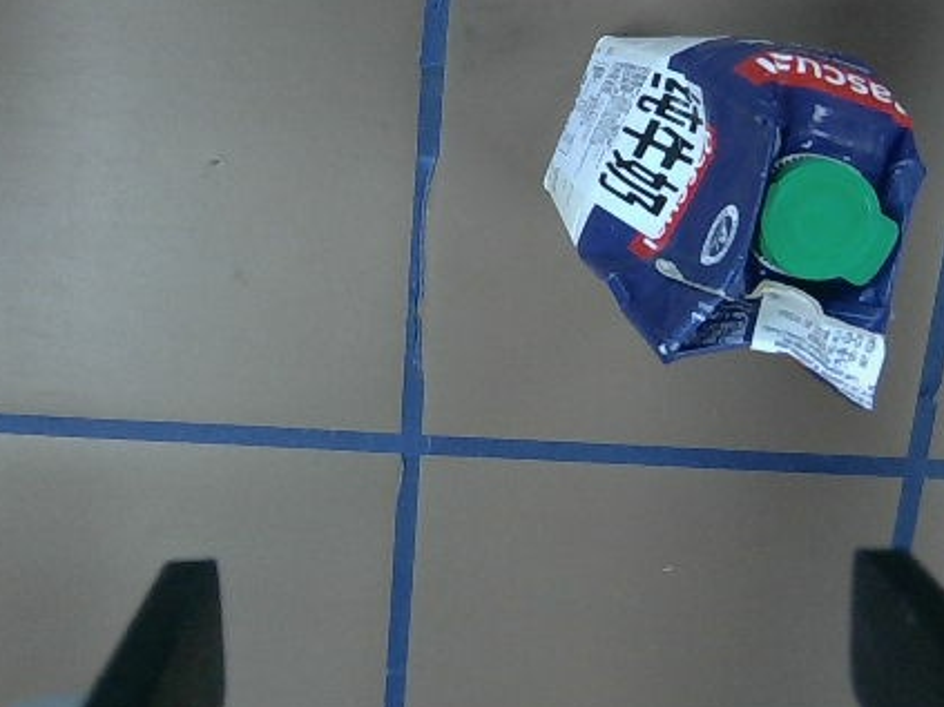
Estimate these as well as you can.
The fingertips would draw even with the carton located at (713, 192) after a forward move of 5.3 in.
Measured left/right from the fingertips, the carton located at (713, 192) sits 2.4 in to the right.
